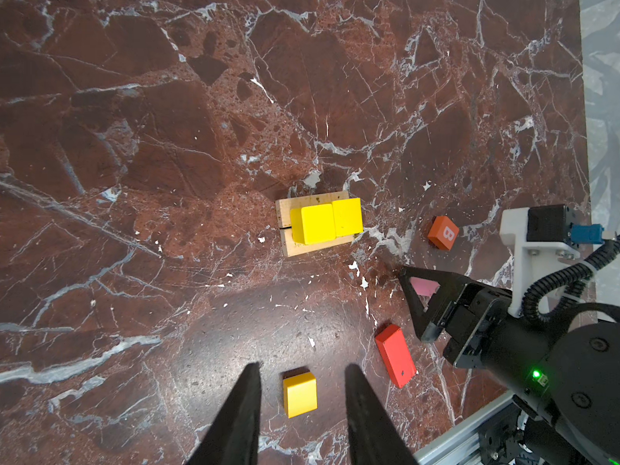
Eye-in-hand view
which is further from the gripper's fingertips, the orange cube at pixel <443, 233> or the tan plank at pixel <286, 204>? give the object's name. The orange cube
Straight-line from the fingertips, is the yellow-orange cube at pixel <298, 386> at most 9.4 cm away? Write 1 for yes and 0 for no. 0
